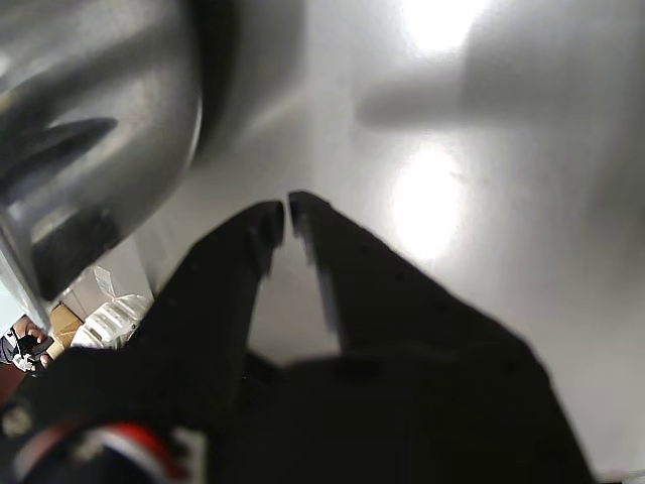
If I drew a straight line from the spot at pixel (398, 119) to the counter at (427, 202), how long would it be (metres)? 0.03 metres
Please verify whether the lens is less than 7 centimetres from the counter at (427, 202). no
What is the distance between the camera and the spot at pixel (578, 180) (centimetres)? 10 centimetres
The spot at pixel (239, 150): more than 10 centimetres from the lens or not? yes
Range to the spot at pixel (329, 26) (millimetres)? 119 millimetres
